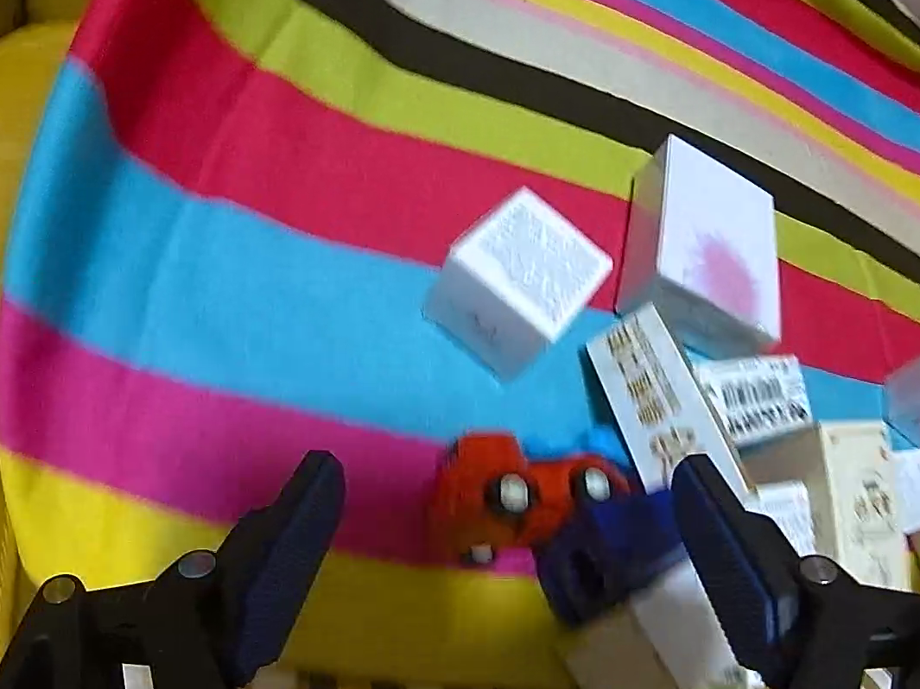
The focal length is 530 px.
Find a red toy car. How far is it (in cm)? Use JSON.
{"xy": [505, 495], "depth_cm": 12.9}
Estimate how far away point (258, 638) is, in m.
0.064
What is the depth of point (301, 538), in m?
0.085
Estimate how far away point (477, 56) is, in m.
0.267
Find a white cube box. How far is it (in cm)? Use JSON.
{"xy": [519, 280], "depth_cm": 15.8}
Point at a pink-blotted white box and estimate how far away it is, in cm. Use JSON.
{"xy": [704, 244], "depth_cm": 20.5}
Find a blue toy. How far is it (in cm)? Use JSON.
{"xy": [605, 560], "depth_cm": 12.3}
